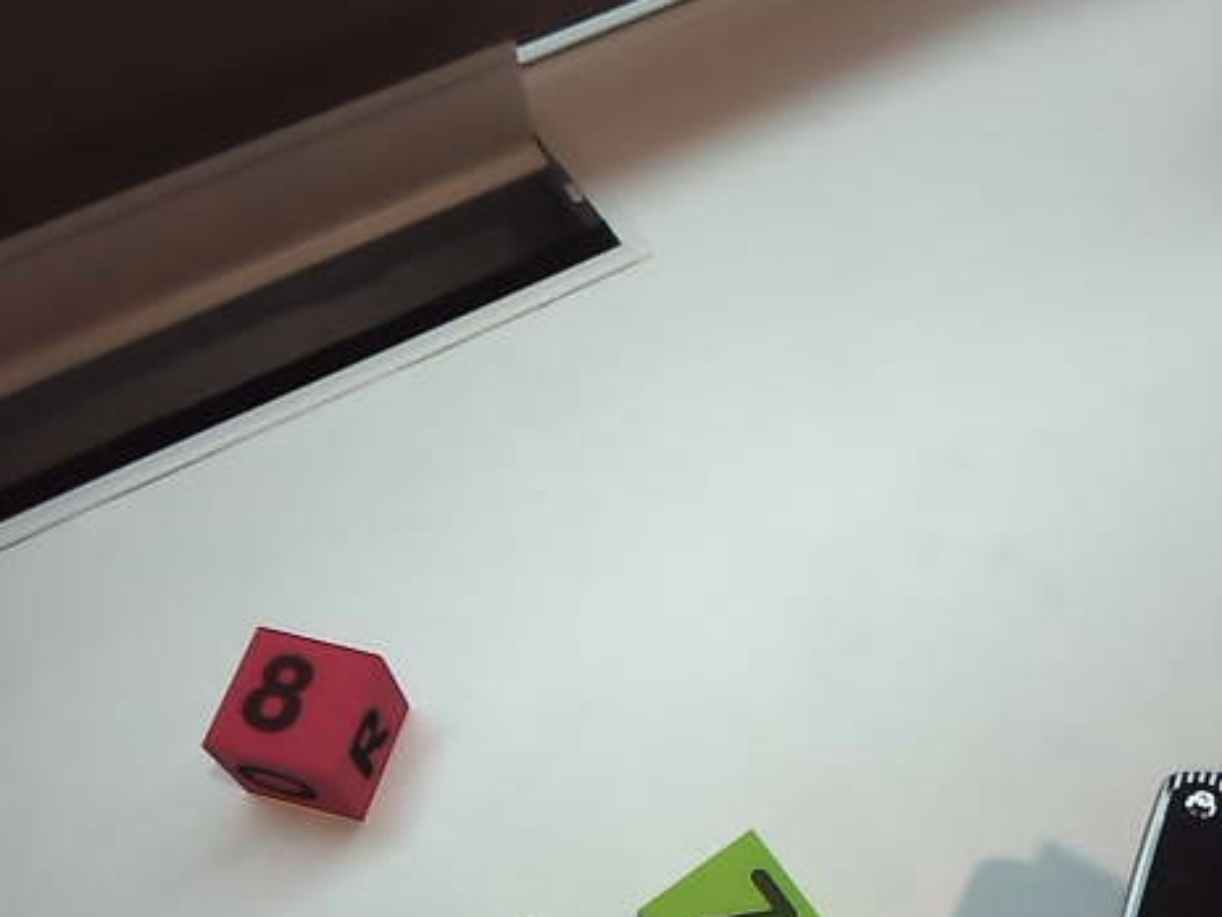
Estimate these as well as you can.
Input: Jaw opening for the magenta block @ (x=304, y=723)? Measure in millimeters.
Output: around 67 millimeters
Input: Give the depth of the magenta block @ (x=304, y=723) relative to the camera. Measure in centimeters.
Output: around 44.0 centimeters
